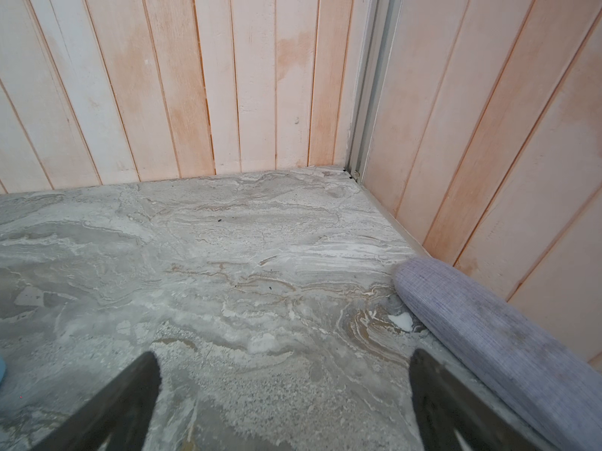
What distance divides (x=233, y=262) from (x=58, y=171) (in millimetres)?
375

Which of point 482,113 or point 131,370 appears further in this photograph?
point 482,113

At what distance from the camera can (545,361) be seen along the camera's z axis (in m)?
0.19

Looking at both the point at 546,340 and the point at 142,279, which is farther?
the point at 142,279

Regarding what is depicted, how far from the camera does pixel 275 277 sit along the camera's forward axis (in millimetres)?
271

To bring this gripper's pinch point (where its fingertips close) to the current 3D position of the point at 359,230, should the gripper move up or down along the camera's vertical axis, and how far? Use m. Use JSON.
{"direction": "up", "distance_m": 0.042}

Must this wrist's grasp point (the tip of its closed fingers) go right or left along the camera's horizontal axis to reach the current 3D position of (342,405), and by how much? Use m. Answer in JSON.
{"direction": "right", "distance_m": 0.038}

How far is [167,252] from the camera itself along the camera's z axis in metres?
0.29

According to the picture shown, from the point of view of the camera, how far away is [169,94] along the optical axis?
38.8cm

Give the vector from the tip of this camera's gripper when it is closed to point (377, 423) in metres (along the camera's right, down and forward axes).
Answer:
(0.061, 0.079, 0.086)

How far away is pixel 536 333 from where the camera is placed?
0.20 m

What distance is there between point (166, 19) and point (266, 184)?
0.26 meters

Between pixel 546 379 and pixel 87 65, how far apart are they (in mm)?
589

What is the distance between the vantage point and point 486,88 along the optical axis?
0.29 m

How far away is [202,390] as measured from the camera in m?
0.18

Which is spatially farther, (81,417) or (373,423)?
(373,423)

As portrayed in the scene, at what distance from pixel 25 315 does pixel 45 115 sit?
30.9 centimetres

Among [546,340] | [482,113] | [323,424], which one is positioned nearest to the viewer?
[323,424]

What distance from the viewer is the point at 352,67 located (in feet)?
1.48

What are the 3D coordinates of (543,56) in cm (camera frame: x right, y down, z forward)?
(21.6, -14.2, 24.3)

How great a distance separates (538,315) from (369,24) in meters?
0.43

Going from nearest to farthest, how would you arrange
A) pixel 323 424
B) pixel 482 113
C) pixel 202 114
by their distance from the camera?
pixel 323 424, pixel 482 113, pixel 202 114

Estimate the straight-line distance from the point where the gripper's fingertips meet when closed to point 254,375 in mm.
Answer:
121

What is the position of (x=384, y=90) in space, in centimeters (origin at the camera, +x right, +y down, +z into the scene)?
(14.0, -21.9, 44.2)

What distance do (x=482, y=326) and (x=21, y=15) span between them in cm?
60.8

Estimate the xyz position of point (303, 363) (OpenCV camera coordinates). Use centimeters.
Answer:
(0.1, 10.4, 20.6)

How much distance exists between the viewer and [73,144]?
382 mm
